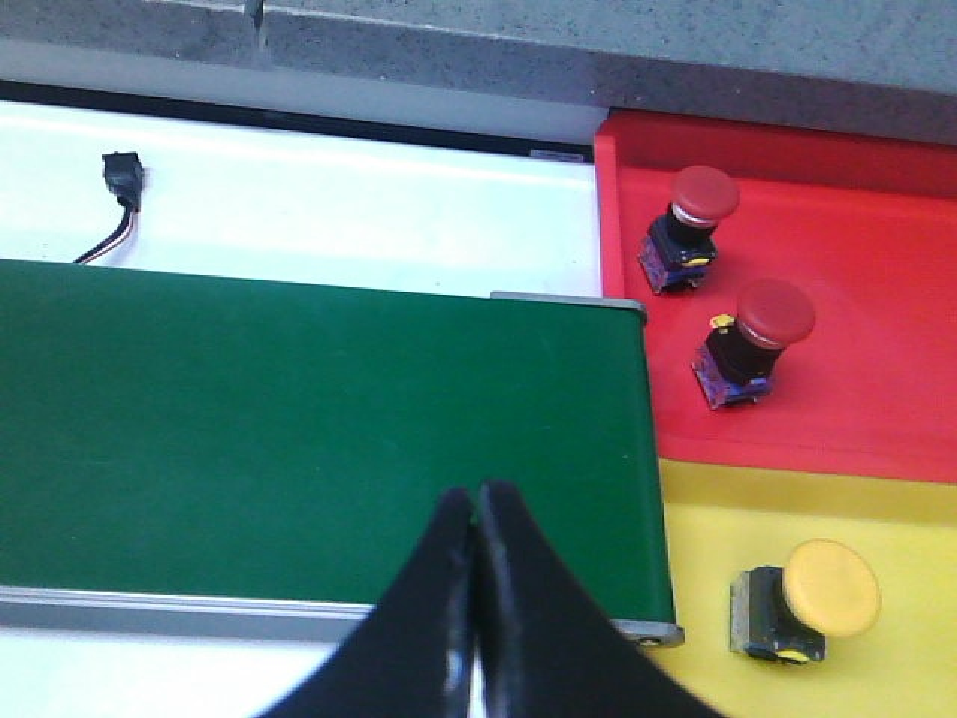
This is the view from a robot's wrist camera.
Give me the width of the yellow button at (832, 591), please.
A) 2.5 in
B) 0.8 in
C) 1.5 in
C) 1.5 in
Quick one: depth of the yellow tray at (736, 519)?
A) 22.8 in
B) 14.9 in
B) 14.9 in
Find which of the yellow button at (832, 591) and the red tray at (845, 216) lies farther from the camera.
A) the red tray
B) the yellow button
A) the red tray
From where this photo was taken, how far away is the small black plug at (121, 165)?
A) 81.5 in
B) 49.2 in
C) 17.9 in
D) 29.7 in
C) 17.9 in
